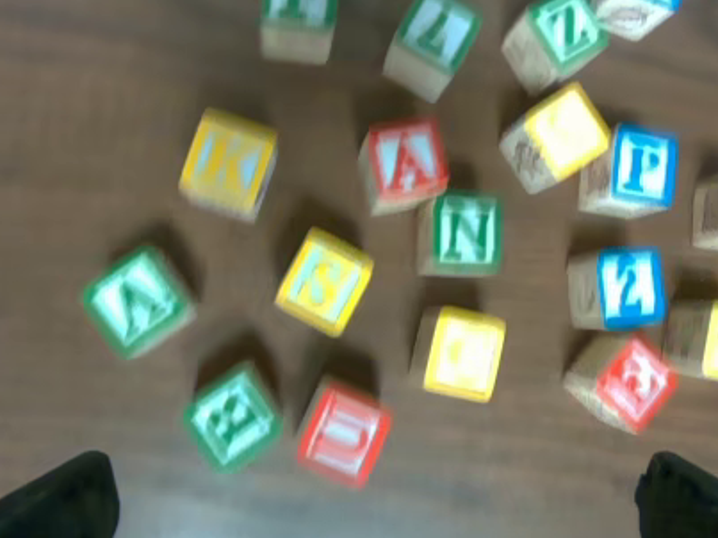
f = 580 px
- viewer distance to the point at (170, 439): 25.0 centimetres
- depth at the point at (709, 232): 27.3 centimetres
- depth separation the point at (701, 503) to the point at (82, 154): 18.0 centimetres
